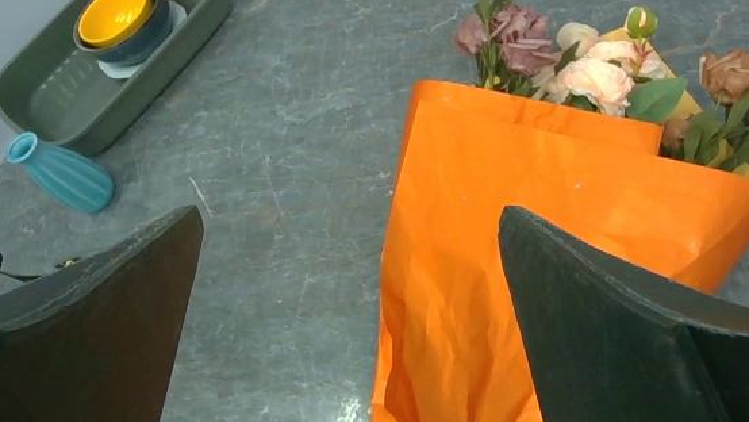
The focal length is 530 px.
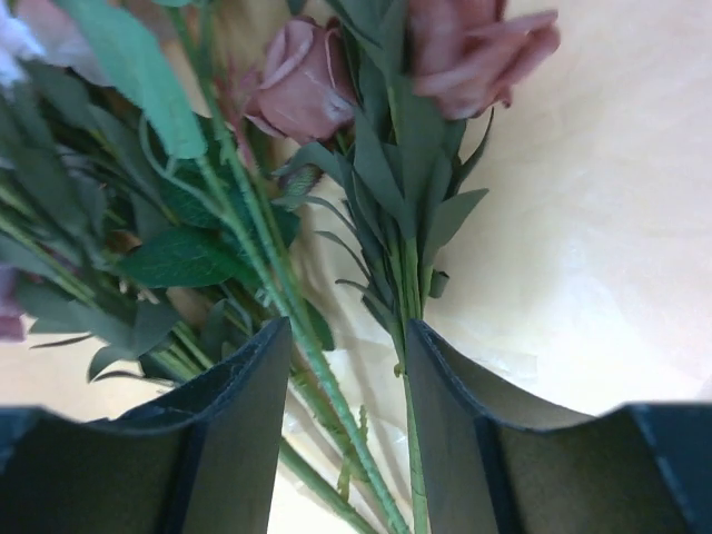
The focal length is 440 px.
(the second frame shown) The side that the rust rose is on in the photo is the right.
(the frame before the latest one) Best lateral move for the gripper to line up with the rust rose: right.
